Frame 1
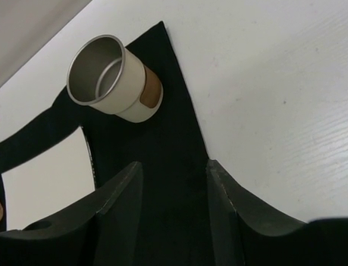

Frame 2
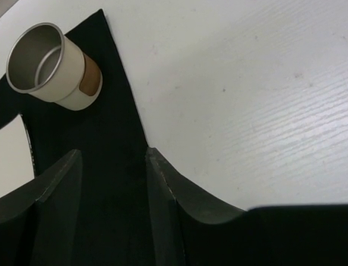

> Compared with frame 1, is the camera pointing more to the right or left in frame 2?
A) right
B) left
A) right
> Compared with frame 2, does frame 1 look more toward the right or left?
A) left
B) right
A) left
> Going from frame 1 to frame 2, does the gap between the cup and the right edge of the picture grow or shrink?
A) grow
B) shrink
A) grow
